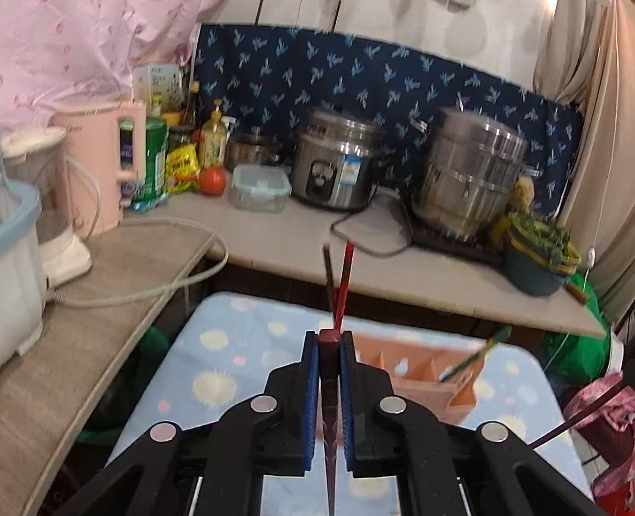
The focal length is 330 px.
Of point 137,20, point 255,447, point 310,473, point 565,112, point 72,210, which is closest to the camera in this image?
point 255,447

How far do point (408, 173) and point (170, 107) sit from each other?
87.3 cm

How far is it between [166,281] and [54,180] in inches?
11.12

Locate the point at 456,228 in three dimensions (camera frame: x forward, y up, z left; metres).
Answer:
(0.799, 0.078, -0.360)

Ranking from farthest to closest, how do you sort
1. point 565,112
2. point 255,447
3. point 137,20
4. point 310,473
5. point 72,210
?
point 565,112, point 137,20, point 72,210, point 310,473, point 255,447

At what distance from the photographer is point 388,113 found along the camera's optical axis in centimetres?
101.2

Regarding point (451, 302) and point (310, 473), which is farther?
point (451, 302)

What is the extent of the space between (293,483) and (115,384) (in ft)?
1.372

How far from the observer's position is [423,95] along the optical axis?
0.958 metres

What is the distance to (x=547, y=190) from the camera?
0.941 m

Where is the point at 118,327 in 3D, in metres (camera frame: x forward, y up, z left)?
(0.375, -0.093, 0.267)

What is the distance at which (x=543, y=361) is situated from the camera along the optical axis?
2.870 ft

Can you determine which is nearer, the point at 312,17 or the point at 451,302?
the point at 451,302

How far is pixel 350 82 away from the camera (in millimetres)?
972

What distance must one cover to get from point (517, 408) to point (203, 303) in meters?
0.584

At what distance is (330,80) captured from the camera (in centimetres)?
97.8

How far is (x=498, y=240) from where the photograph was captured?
856mm

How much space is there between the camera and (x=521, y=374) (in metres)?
0.520

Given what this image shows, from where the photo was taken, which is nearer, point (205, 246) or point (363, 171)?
point (205, 246)

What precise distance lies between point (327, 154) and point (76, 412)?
0.768m

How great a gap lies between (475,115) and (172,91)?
0.938m

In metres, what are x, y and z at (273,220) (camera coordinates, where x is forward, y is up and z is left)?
(0.797, 0.091, 0.108)

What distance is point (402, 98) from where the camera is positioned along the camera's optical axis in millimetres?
973
